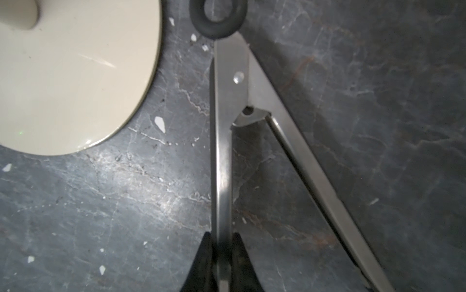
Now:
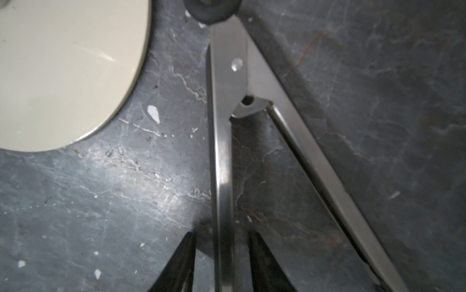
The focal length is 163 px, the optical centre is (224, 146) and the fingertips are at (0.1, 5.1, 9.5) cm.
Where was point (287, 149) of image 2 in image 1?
[281, 157]
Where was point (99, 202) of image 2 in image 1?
[107, 202]
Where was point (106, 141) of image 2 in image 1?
[116, 148]
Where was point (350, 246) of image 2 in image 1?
[336, 247]
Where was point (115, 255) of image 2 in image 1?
[119, 252]
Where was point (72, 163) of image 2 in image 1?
[83, 166]
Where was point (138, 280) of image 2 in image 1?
[140, 276]
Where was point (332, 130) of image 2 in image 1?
[318, 142]
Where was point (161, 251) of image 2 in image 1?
[162, 249]
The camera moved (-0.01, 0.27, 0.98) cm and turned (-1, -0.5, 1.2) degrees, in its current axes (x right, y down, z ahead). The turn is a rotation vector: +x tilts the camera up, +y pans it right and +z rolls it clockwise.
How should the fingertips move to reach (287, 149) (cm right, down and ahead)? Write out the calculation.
Match in image 1: (281, 157)
Lens distortion: small
With the camera's turn undone = (281, 157) rotated by (1, 0.5, -1.2) degrees = (283, 153)
Disparity in x = 283 - 287 = -4 px, too small to triangulate
Depth ≈ 8.3 cm
Right of the camera = (x - centre x) · depth / focal length = (287 - 224) · 8.3 / 163 = 3.2 cm
Down from the camera = (y - centre y) · depth / focal length = (149 - 146) · 8.3 / 163 = 0.2 cm
Offset = (right, down, depth) - fingertips = (3.2, 0.2, 8.3) - (0.1, 5.1, 9.5) = (3.1, -4.9, -1.2) cm
Between the fingers? no
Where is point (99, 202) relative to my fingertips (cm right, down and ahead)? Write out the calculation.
Match in image 1: (107, 202)
Lens distortion: small
With the camera's turn undone = (107, 202) rotated by (1, 0.5, -1.2) degrees = (111, 201)
Disparity in x = 111 - 99 = 12 px
Pixels from centre = 111 - 224 = -113 px
Depth = (focal length · move right - pixels from centre · move ahead) / disparity = (163 · (-0.01) - (-113) · 0.98) / 12 = (-1.63 - (-110.74)) / 12 = 109.11 / 12 = 9.1 cm
Right of the camera ≈ -6.9 cm
Down from the camera ≈ 2.9 cm
Offset = (right, down, depth) - fingertips = (-6.9, 2.9, 9.1) - (0.1, 5.1, 9.5) = (-7.0, -2.2, -0.4) cm
Between the fingers? no
